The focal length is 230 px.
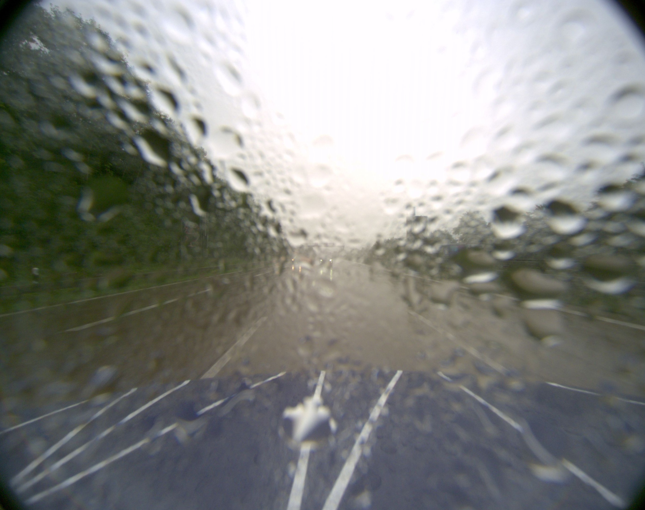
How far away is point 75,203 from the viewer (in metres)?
16.3

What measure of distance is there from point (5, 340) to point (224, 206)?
41.5 meters

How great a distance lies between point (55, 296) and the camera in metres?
9.14

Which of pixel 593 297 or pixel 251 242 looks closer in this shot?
pixel 593 297

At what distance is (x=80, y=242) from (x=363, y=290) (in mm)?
17144

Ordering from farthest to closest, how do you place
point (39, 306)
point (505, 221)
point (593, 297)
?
point (505, 221)
point (39, 306)
point (593, 297)

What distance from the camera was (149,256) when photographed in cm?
1875

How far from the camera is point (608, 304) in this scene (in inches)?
232

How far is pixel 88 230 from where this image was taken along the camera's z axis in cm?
1463

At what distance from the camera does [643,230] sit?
2233 cm

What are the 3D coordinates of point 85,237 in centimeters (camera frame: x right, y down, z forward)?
(-1480, -121, 1410)

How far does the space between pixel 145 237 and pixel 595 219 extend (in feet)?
148

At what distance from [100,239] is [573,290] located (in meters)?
23.6

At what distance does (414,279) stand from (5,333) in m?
16.6

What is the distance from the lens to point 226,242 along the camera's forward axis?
3509 centimetres

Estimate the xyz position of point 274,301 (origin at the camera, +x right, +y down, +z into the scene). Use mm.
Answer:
(-1831, 1637, 8387)

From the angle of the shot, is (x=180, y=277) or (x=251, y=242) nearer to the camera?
(x=180, y=277)

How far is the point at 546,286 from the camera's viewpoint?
7.51 meters

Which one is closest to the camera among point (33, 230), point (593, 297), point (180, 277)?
point (593, 297)

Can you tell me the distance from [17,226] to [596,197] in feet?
164

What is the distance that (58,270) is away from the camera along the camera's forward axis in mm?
12424

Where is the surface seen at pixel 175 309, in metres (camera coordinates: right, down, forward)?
(-4.88, 1.72, 7.47)

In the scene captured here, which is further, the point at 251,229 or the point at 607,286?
the point at 251,229
